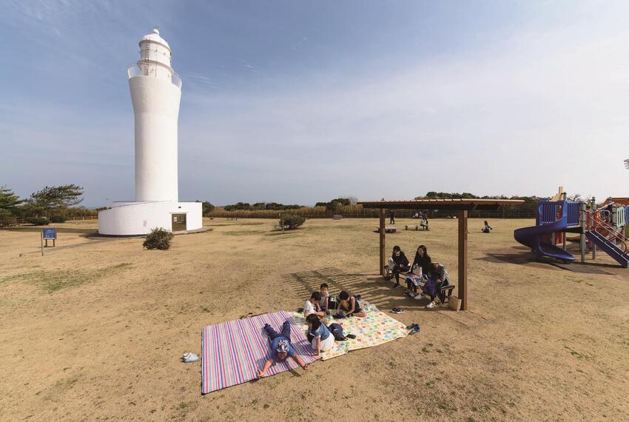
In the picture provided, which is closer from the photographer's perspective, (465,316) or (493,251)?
(465,316)

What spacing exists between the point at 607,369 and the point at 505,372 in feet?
5.38

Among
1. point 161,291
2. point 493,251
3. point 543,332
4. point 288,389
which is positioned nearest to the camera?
point 288,389

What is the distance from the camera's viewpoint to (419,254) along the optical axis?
7.31m

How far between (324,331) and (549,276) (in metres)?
9.37

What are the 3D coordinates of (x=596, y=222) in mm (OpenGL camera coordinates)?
(12853, -522, -11508)

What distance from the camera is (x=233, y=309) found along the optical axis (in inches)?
253

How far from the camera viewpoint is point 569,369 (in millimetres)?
3979

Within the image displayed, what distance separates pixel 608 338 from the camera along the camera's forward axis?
4914 mm

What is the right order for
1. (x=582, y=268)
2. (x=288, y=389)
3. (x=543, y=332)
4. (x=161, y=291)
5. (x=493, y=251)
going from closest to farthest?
(x=288, y=389) → (x=543, y=332) → (x=161, y=291) → (x=582, y=268) → (x=493, y=251)

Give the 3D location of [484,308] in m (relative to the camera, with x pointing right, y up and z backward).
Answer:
(4.28, -2.45, -6.37)

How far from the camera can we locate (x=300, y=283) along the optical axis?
27.4 feet

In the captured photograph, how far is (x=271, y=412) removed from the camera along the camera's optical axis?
328 centimetres

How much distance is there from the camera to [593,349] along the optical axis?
14.9 feet

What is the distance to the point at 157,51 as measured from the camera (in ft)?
74.7

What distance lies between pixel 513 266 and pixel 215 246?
15.6 m

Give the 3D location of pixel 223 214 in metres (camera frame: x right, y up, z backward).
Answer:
(-18.94, -0.69, -52.38)

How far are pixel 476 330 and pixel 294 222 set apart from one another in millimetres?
21546

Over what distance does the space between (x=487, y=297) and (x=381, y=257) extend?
3238mm

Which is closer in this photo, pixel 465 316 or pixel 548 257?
pixel 465 316

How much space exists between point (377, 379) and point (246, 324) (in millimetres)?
3014

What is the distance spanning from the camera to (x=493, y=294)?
7.34m

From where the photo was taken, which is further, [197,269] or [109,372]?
[197,269]
